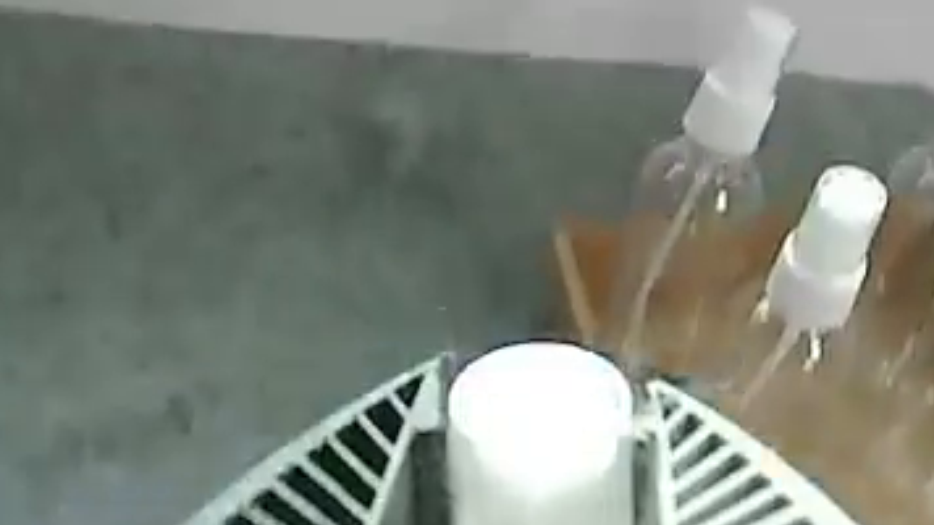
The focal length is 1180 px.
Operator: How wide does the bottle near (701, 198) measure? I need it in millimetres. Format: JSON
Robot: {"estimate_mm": 40}
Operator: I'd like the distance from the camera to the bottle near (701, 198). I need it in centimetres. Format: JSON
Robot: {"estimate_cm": 35.7}
